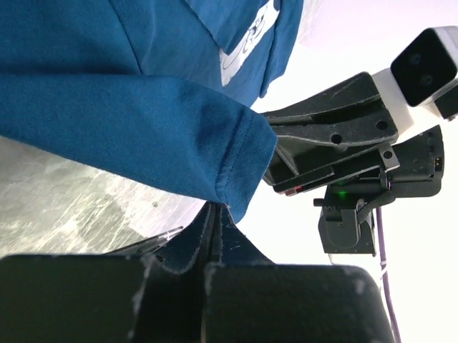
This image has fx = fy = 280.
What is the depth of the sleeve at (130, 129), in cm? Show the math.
True span ≈ 5.3 cm
Opposite edges: (115, 173), (150, 76)
Span in the image = √((150 − 115)² + (173 − 76)²) = 103 px
Depth = focal length × true span ÷ span in the image = 280 × 5.3 ÷ 103 = 14.4 cm
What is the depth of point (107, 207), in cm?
26.4
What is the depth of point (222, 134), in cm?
16.2
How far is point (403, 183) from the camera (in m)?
0.276
